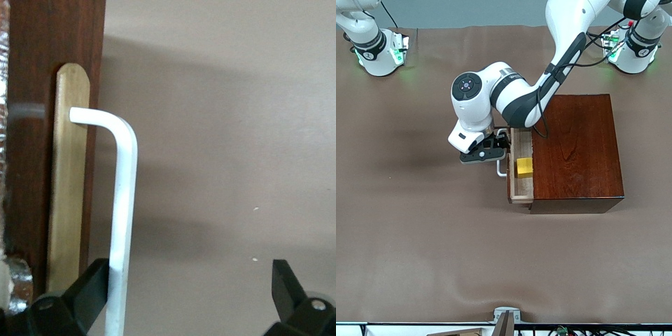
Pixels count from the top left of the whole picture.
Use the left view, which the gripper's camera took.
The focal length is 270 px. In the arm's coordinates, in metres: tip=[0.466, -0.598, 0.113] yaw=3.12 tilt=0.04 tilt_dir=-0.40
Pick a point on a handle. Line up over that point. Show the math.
Handle: pixel (123, 210)
Spot straight below the gripper: (203, 221)
Gap right in the picture ≈ -0.030 m
Gap up in the picture ≈ 0.045 m
Picture right, in the arm's axes = (cos(yaw), sin(yaw)) = (cos(3.12), sin(3.12)) = (-1.000, 0.022)
Picture up, in the arm's axes = (-sin(yaw), cos(yaw)) = (-0.022, -1.000)
Move = gap right × picture right + gap up × picture up = -0.030 × (-1.000, 0.022) + 0.045 × (-0.022, -1.000) = (0.029, -0.046) m
Goal = tip + move = (0.466, -0.598) + (0.029, -0.046) = (0.495, -0.644) m
Length of the move = √(0.029² + (-0.046)²) = 0.054 m
Lined up to begin with (within 0.02 m)? 0.054 ≥ 0.02, so no
